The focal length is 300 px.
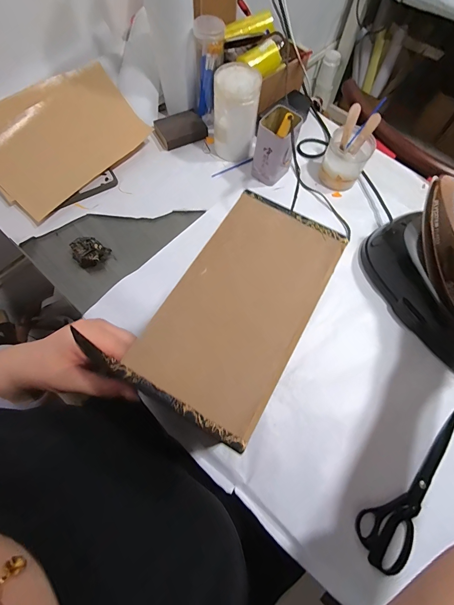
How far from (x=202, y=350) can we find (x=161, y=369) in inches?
1.32

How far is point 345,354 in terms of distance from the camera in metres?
0.506

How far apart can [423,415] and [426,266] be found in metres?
0.231

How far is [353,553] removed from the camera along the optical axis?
0.393 meters

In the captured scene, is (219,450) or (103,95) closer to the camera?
(219,450)

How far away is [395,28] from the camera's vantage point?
137.3 centimetres

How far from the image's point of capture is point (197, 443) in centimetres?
44.1

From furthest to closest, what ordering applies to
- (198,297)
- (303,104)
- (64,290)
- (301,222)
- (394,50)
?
(394,50), (303,104), (64,290), (301,222), (198,297)

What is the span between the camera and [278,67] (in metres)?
0.620

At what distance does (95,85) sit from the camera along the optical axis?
61.4cm

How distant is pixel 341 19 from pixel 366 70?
260 millimetres

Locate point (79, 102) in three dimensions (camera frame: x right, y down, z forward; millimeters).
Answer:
(-298, -404, 612)

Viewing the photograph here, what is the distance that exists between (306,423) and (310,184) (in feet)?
1.556

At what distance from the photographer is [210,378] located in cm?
22.4

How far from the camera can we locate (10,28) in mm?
497

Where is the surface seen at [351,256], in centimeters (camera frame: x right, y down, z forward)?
(23.0, -8.6, 56.1)

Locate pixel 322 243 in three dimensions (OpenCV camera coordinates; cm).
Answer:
(8.5, -5.3, 27.0)

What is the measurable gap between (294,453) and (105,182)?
0.600m

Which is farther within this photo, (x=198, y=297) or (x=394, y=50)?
(x=394, y=50)

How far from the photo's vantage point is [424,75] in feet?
5.199

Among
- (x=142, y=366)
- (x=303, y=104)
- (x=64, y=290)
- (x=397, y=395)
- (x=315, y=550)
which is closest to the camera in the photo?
(x=142, y=366)

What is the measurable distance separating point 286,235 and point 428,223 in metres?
0.322

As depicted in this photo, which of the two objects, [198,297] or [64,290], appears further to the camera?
[64,290]
